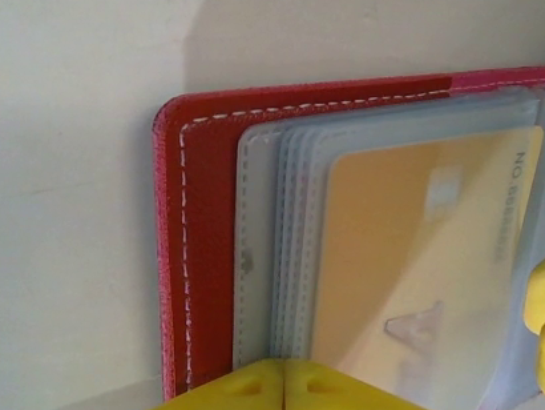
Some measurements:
Query: What is the depth value of the spot at column 505, row 285, in centimetres? A rough figure will do. Return JSON.
Result: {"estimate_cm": 12}
Query: Say how far the table located at column 9, row 73 is from the holder located at column 198, row 246. Answer in centimetres. A rough figure will do. Return JSON.
Result: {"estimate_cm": 3}
Query: How far is the spot at column 465, row 292 from the spot at column 67, row 169, in centimetres? A rough figure will do. Return JSON.
Result: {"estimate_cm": 9}
Query: Please compare the spot at column 130, row 39 and the spot at column 535, row 300 and say which is nearer to the camera. Return JSON.
Result: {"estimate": "spot at column 130, row 39"}
Query: How distant is the spot at column 7, row 73 from the spot at column 279, row 175, in centimetres? A rough figure will do. Return JSON.
Result: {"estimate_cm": 4}
